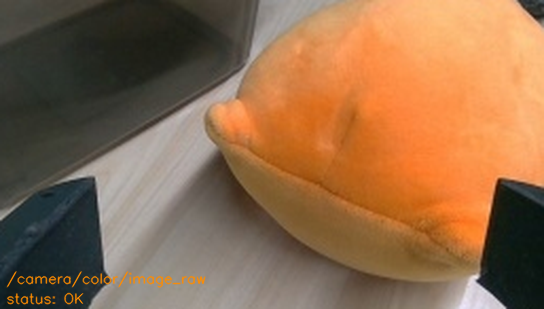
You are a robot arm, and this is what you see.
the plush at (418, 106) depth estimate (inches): 5.7
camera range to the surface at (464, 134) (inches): 5.7
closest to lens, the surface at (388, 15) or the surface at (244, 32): surface at (388, 15)
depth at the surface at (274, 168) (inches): 6.3
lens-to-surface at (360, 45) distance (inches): 6.2
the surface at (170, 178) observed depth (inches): 9.2
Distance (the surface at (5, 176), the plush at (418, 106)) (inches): 7.0
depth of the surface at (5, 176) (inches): 8.0
